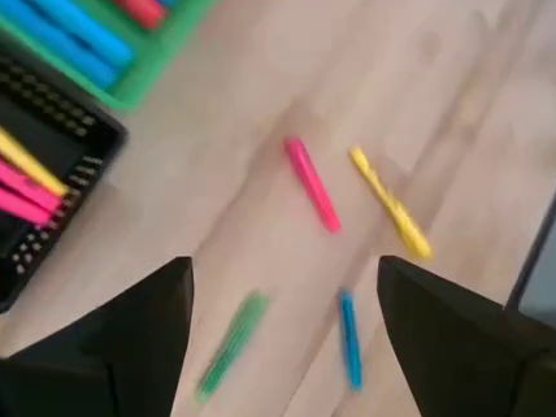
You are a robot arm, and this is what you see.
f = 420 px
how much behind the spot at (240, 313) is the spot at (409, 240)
about 8 centimeters

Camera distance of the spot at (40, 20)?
about 23 centimeters

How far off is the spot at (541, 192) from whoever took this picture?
about 50 centimeters

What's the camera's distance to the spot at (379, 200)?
about 38 centimeters

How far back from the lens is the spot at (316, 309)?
about 35 centimeters

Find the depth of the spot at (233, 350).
about 31 centimeters

